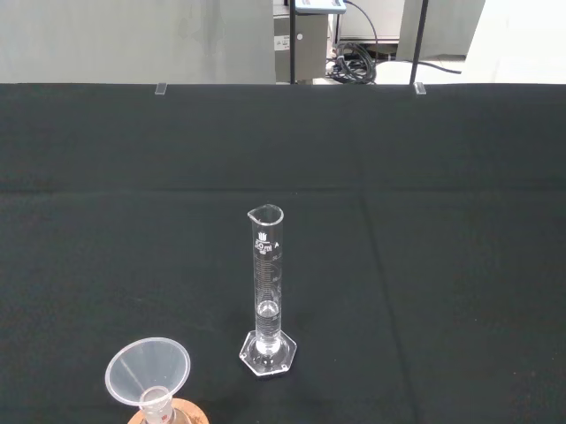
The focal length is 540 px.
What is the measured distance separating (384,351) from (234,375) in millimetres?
162

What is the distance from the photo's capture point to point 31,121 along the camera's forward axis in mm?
925

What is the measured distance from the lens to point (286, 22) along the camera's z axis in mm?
2050

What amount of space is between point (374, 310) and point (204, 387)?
0.691 ft

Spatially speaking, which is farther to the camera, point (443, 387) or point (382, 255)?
point (382, 255)

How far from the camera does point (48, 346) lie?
0.58 metres

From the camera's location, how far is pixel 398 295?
646mm

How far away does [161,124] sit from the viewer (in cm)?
92.7

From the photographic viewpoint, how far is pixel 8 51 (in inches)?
61.39

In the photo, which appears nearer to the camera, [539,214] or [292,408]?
[292,408]

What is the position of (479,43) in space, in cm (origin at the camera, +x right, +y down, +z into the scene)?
(55.8, -48.8, 156.7)

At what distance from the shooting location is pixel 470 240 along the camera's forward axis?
722 mm

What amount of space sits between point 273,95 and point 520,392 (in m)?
0.66

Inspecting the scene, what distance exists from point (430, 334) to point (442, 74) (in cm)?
181.7

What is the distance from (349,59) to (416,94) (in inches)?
65.25

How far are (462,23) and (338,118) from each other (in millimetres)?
1529

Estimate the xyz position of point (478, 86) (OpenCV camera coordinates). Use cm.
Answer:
(37.4, -24.6, 105.3)

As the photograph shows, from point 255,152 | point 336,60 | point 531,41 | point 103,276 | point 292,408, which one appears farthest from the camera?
point 336,60

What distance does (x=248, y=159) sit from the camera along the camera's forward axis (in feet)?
2.80

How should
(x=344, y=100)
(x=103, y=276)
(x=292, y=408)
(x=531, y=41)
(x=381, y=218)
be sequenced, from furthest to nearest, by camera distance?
1. (x=531, y=41)
2. (x=344, y=100)
3. (x=381, y=218)
4. (x=103, y=276)
5. (x=292, y=408)

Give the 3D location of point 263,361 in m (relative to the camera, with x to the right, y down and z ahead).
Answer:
(-0.023, 0.156, 0.567)

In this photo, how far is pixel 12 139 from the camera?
882mm

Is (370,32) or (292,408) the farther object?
(370,32)
